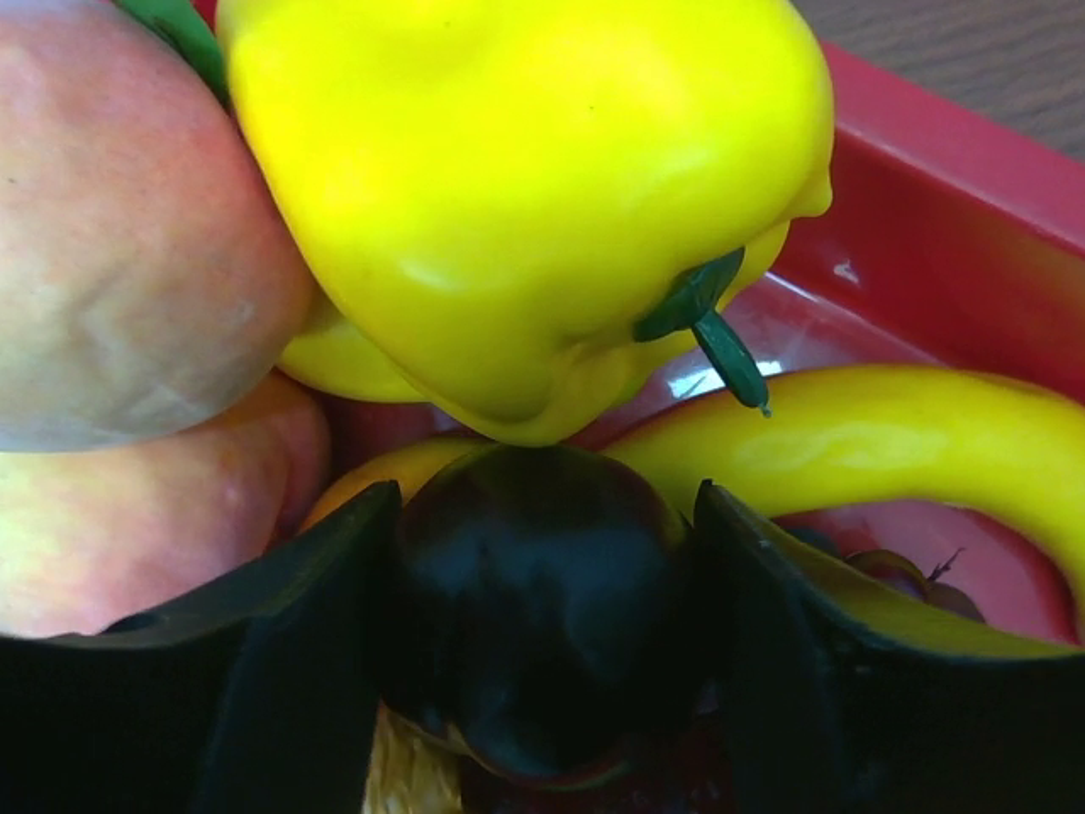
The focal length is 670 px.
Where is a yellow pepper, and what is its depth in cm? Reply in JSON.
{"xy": [506, 182], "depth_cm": 7.5}
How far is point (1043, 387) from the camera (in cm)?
16.0
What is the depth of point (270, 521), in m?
0.142
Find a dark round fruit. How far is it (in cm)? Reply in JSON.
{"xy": [539, 631], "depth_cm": 9.6}
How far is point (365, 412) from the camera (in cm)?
17.6
